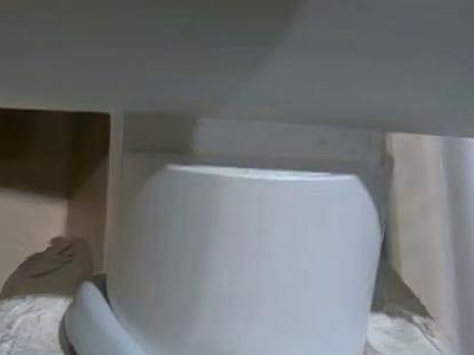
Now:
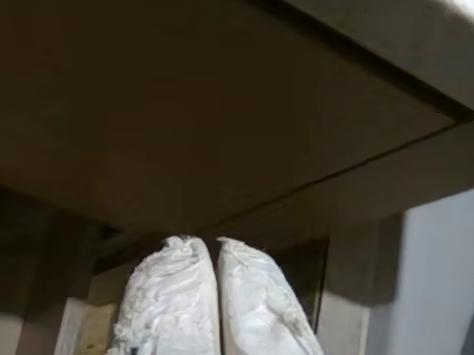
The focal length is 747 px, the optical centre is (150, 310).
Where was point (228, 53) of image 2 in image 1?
out of view
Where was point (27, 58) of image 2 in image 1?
out of view
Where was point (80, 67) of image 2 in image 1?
out of view
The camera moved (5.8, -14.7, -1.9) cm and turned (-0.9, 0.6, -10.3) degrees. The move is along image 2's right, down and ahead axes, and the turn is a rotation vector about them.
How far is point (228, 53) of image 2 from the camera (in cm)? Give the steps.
Match in image 1: out of view, so can't triangulate
Depth by eye ≈ 35.3 cm
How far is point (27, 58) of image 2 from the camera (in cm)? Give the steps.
Match in image 1: out of view, so can't triangulate
Depth by eye ≈ 39.1 cm
